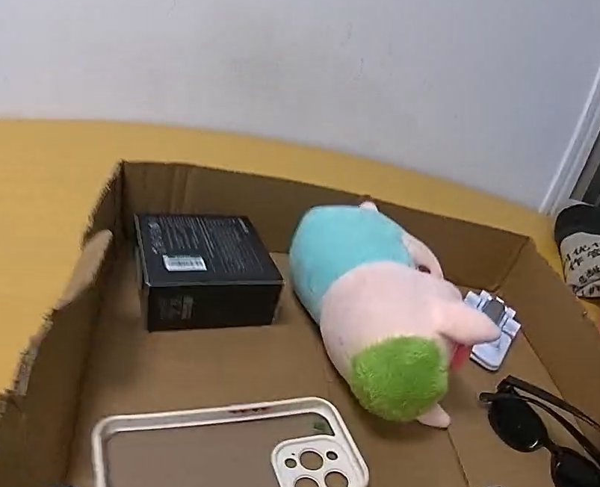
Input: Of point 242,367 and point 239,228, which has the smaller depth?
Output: Measured from the camera, the closer of point 242,367 and point 239,228 is point 242,367.
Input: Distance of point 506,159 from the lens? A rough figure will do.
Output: Along the camera's viewing axis, point 506,159 is 0.97 metres out.
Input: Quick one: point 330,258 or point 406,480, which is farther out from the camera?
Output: Of the pair point 406,480 and point 330,258, the one farther out is point 330,258.
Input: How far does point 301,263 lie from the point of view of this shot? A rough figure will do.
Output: Point 301,263 lies at roughly 0.35 metres from the camera.
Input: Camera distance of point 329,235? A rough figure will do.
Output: From the viewpoint of this photo, point 329,235 is 0.34 metres away.
